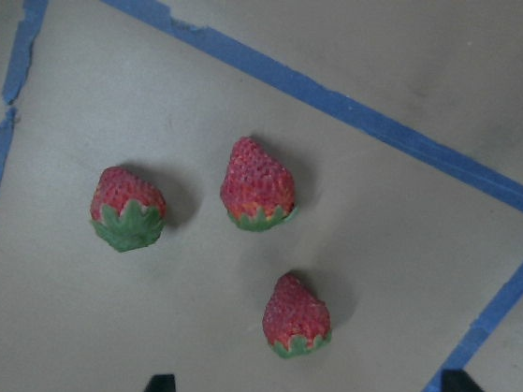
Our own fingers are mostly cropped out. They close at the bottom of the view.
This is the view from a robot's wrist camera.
- how far to strafe and how far to raise or lower to aim at the strawberry at (128, 205)
(Unit: millimetres) Use signs: + is right and down.
= [-71, -64]
- How much does the wrist need to advance for the fingertips to be even with the strawberry at (128, 205) (millimetres)?
= 22
